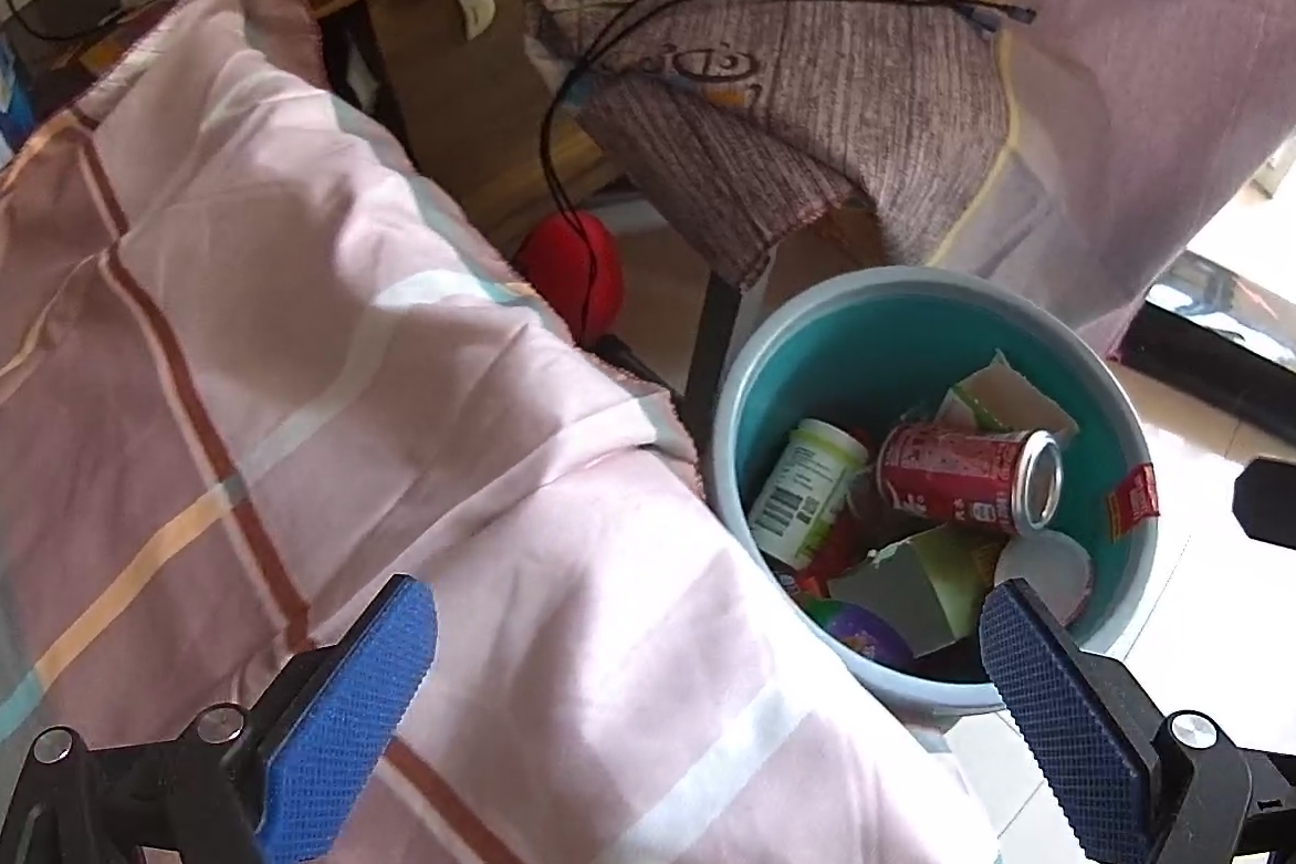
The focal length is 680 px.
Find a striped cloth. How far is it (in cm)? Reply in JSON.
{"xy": [216, 372], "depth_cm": 24.5}
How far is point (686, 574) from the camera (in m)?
0.207
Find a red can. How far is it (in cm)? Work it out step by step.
Pixel: (953, 476)
Edges: (965, 524), (971, 433)
Apparent span = √((971 - 965)² + (524 - 433)²) = 91 px
Actual span ≈ 4.8 cm
Depth = focal length × actual span / apparent span = 680 × 4.8 / 91 = 35.9 cm
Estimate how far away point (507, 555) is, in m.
0.188
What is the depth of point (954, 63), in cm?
40.4
